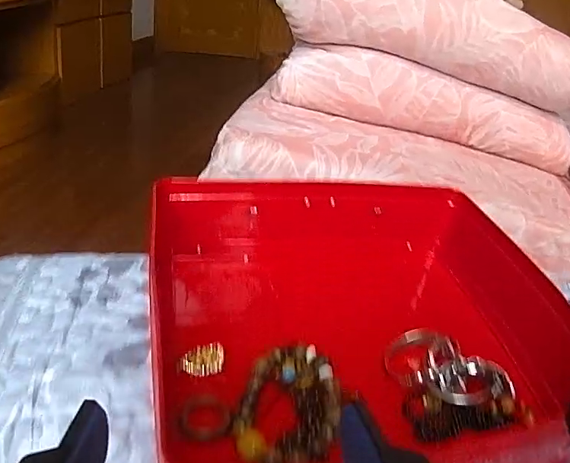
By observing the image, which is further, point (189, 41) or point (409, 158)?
point (189, 41)

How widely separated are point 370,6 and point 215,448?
0.773 metres

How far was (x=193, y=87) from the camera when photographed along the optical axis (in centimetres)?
265.9

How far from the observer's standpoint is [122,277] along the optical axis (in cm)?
31.8

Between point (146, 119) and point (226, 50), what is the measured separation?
1.929 meters

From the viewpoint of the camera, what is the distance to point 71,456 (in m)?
0.081

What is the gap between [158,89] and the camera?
99.86 inches

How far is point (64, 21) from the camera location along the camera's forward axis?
6.032 ft

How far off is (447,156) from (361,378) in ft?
2.088

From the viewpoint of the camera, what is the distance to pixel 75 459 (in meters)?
0.082

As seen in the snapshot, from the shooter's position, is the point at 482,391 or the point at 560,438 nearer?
the point at 560,438

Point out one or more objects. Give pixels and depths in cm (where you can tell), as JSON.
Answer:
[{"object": "brown bead bracelet", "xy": [285, 406]}, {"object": "dark ring", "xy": [204, 413]}, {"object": "red tray", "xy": [298, 231], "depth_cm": 35.7}]

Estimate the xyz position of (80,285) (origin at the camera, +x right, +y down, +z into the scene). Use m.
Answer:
(-0.142, 0.035, 0.303)

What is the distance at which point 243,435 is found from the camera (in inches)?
8.20

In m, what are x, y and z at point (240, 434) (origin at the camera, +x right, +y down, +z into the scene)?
(-0.020, 0.097, 0.209)

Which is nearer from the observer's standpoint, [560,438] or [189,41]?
[560,438]

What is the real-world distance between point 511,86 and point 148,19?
3.531 m

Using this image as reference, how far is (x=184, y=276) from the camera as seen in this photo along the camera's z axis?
32.5 centimetres
